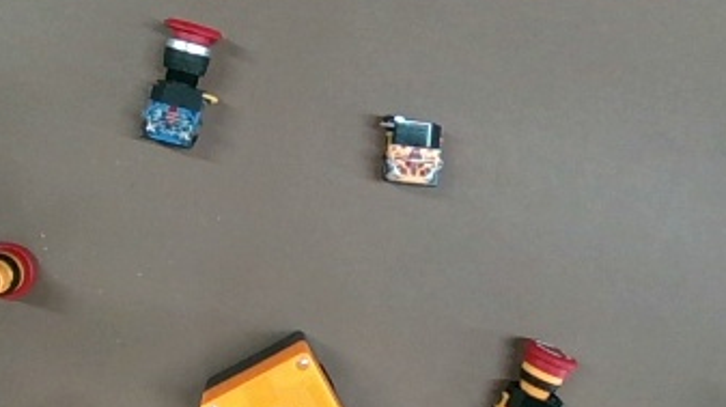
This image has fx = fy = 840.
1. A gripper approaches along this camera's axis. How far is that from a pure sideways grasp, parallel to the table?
82 degrees
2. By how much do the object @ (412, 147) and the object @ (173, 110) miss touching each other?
11.1 centimeters
